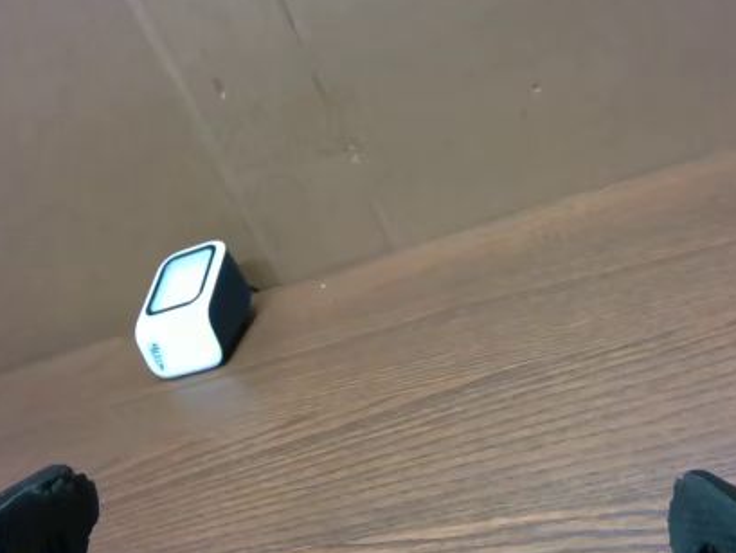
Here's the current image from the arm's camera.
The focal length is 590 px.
Q1. Find the real distance, not the image one, between the surface at x=576, y=534 and the surface at x=85, y=150. I need it in centimetres.
A1. 63.3 cm

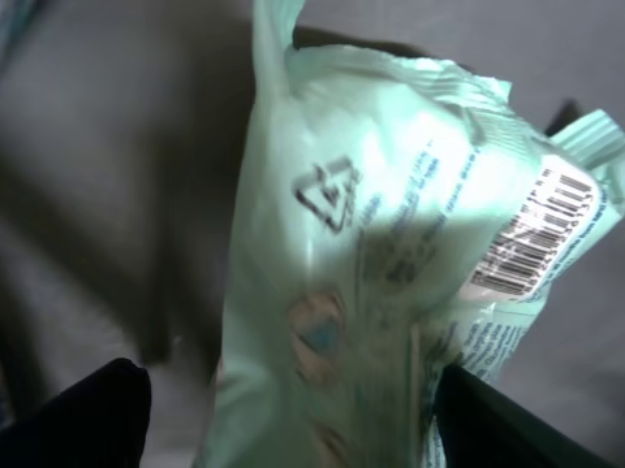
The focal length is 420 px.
Q2. Find the real distance, not the image one, between the pale green packet at x=379, y=222 and the surface at x=42, y=73. I need it in centimetres.
A2. 6.7 cm

